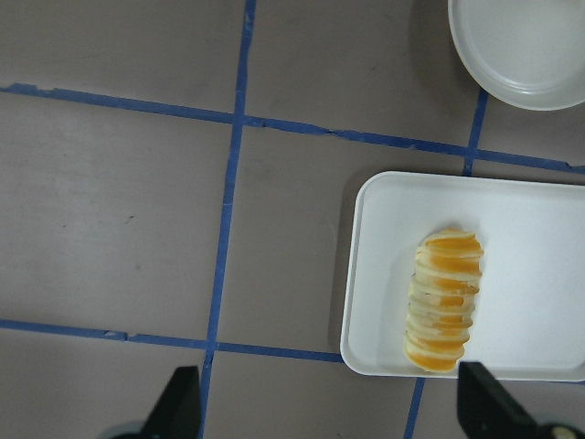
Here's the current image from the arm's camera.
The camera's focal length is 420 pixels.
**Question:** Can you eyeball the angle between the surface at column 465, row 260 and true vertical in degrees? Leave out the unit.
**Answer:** 73

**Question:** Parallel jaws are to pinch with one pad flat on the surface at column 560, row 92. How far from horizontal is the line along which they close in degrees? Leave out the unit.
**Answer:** 57

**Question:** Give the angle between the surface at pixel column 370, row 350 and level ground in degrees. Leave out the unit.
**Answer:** 2

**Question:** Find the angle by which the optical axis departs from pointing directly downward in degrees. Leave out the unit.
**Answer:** 12

